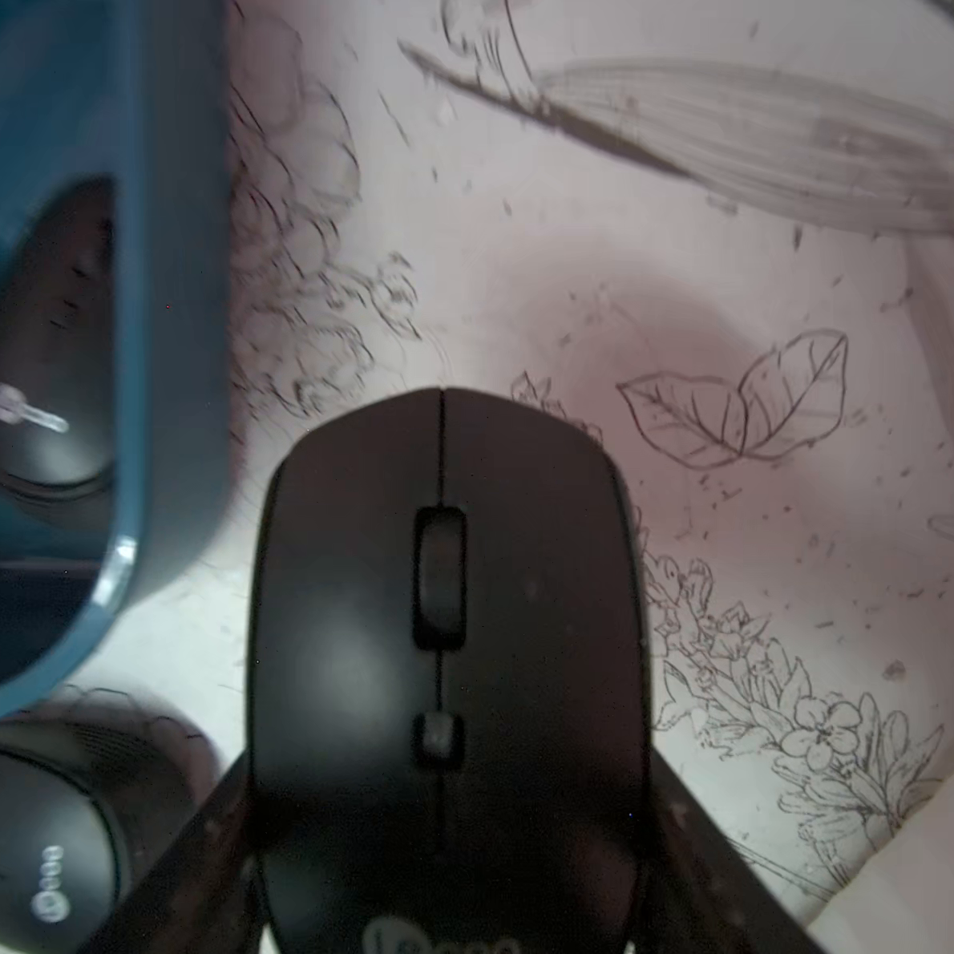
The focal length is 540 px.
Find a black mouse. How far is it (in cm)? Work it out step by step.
Position in the image: (447, 671)
Edge pixels: (248, 671), (645, 671)
Size in pixels = 645 - 248 = 397 px
Real size ≈ 5.3 cm
Distance from the camera = focal length · real size / size in pixels = 540 · 5.3 / 397 = 7.2 cm
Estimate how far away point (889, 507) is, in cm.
15.9
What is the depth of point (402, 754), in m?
0.069
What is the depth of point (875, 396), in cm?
15.9
